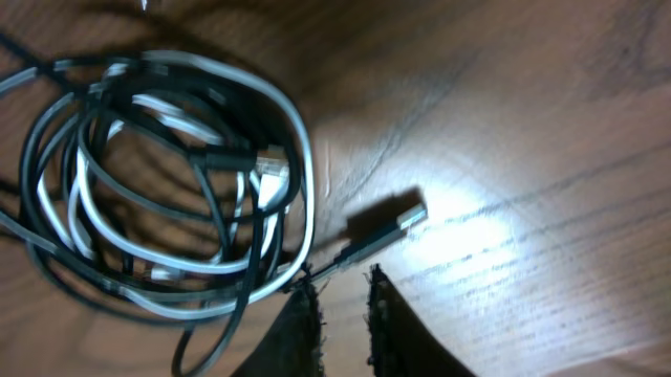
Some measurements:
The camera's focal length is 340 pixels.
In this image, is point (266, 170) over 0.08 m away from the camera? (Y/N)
Y.
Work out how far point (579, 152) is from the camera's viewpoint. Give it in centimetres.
13.2
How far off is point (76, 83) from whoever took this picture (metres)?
0.148
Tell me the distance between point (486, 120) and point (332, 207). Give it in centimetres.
7.4
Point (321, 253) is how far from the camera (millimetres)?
166
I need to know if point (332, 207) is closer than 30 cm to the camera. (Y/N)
Y.
